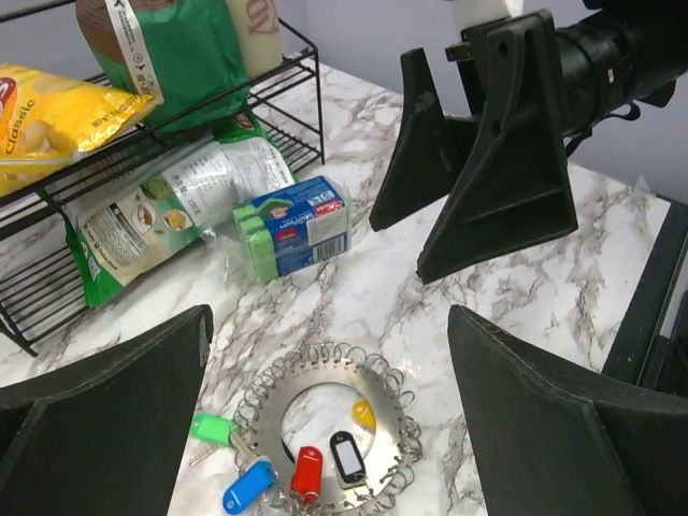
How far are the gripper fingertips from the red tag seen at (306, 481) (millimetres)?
249 millimetres

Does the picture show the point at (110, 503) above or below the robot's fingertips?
below

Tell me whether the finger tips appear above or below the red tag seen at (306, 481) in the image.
above

